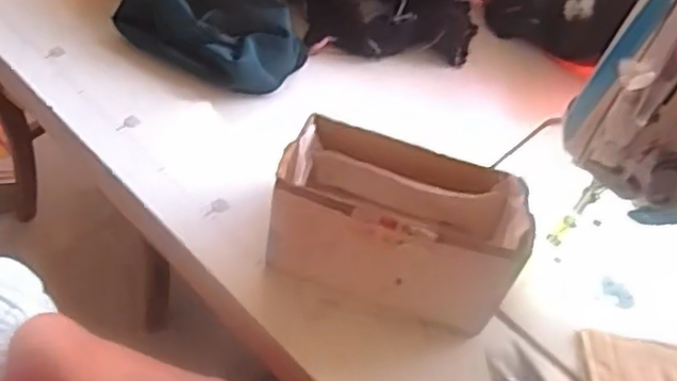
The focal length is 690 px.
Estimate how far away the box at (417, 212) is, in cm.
40.8
